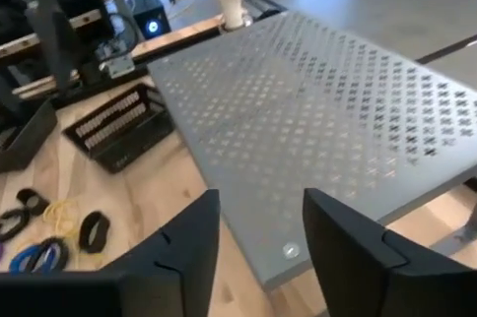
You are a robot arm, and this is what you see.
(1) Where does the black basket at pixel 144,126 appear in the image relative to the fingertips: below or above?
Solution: above
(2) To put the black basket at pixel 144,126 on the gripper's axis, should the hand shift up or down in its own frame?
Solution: down
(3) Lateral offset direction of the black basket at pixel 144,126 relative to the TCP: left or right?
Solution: left
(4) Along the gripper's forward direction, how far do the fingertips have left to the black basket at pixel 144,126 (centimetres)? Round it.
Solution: 35
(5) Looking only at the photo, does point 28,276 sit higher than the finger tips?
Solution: no
